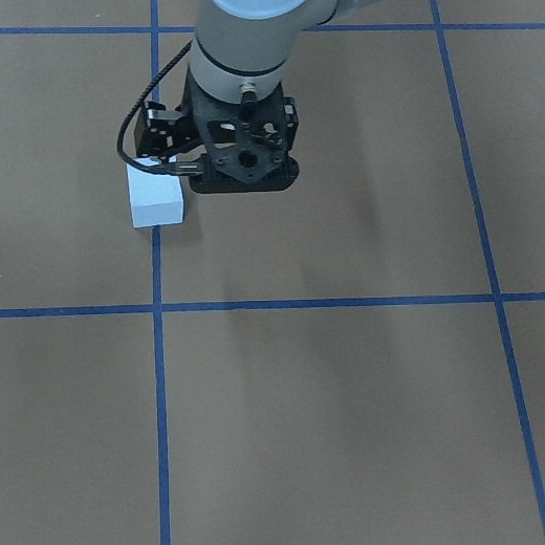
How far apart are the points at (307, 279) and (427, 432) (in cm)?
21.3
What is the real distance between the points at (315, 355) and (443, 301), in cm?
16.9
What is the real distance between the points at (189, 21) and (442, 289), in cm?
49.4
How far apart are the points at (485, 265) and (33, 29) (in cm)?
66.8
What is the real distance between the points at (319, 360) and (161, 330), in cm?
18.1
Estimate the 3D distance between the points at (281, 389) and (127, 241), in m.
0.249
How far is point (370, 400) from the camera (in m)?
0.805
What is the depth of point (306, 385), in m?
0.807
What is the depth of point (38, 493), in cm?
74.9
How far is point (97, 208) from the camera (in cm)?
88.3
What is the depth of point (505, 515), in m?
0.753
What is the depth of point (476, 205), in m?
0.911
